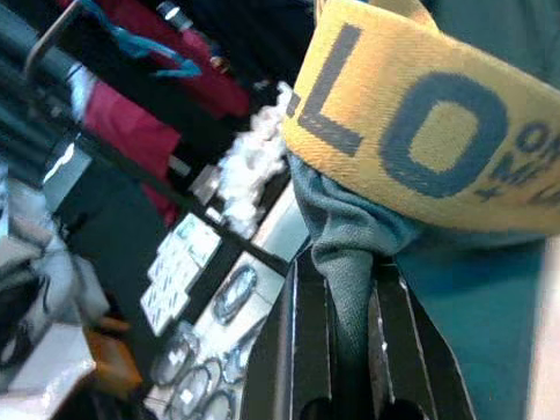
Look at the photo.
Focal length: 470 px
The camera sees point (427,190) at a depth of 3.4 in.
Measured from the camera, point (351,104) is 3.3 in away.
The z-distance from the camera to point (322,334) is 3.0 in.
